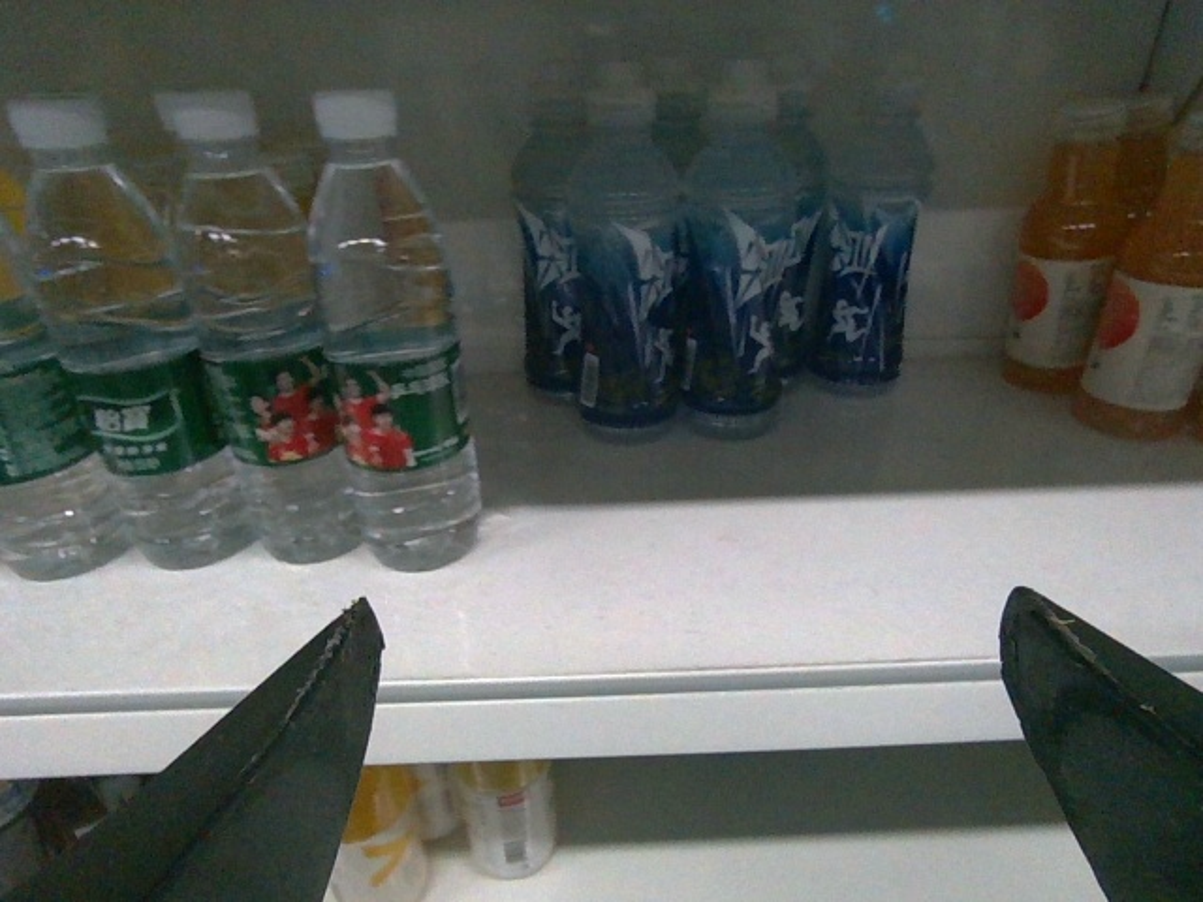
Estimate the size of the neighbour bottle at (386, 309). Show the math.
Physical size ≈ 21.9 cm
Endpoints: (351, 91), (429, 568)
Apparent size = √((429 - 351)² + (568 - 91)²) = 483 px
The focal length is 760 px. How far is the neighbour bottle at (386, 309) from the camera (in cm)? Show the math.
Depth = focal length · physical size / apparent size = 760 · 21.9 / 483 = 34.5 cm
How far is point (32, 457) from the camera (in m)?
0.357
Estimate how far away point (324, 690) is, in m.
0.081
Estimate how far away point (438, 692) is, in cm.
32.4
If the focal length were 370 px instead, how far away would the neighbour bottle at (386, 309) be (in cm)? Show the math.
Depth = focal length · physical size / apparent size = 370 · 21.9 / 483 = 16.8 cm
